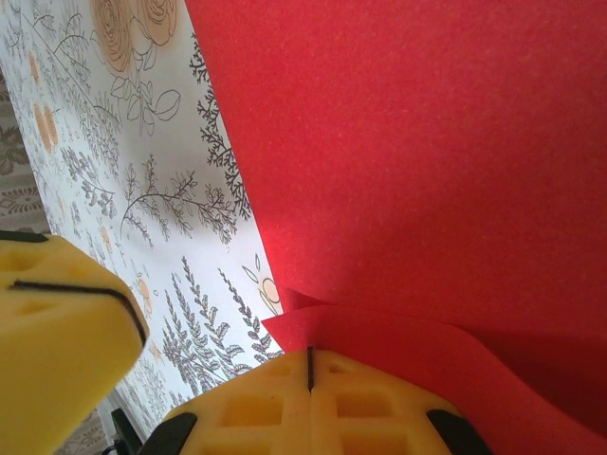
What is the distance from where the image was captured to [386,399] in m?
0.069

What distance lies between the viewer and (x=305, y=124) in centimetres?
7.2

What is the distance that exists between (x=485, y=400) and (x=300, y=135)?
5.7 centimetres

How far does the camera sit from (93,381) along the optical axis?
0.069 metres

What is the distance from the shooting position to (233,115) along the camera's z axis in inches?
3.54

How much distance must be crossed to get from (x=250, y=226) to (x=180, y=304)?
0.080 metres

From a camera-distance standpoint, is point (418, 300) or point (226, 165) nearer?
point (418, 300)

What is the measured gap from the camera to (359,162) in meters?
0.065

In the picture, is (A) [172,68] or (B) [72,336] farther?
(A) [172,68]

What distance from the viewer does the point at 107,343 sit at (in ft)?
0.231

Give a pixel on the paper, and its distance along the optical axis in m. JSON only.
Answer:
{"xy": [398, 333], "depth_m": 0.070}

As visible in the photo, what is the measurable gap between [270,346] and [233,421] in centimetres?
4.3

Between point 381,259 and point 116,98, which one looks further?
point 116,98

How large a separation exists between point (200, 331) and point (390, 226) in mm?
113

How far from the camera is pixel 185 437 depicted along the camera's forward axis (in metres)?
0.056

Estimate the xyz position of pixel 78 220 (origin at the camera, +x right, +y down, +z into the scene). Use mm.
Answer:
(-180, -5, 290)

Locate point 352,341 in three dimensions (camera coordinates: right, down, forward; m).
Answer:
(0.010, 0.025, 0.080)

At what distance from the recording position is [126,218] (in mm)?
187
